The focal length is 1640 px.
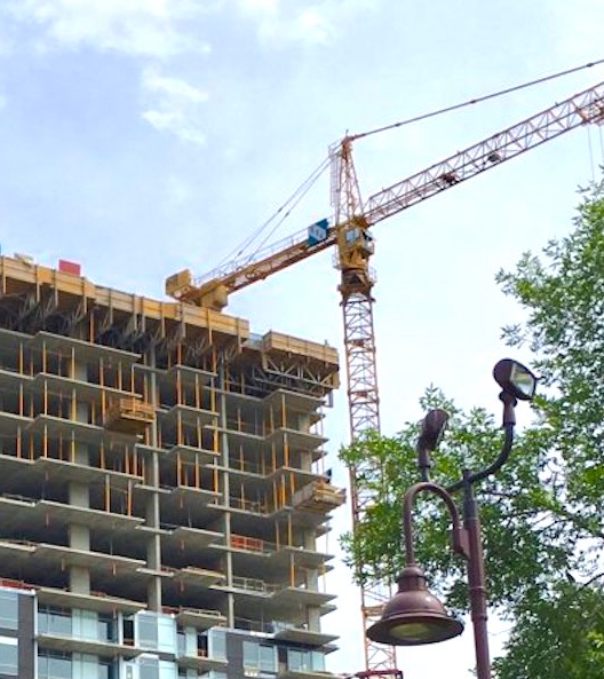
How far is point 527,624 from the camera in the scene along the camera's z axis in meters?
29.4

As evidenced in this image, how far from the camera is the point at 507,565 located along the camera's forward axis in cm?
2935

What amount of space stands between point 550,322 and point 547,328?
0.15 m

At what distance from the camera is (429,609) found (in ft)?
45.7

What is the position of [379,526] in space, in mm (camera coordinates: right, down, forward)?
(1476, 3559, 31329)

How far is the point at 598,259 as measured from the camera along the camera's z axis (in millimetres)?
29613

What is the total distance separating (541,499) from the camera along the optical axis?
28.6m

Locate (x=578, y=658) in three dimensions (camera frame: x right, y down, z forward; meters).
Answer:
(4.73, 5.48, 28.23)

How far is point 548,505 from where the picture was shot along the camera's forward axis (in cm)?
2867

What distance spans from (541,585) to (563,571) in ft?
1.49

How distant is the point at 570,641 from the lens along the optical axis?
28527 millimetres

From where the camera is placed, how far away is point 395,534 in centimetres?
3120

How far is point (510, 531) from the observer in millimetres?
29533

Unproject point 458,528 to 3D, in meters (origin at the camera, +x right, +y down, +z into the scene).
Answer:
(1.51, 1.83, 15.98)
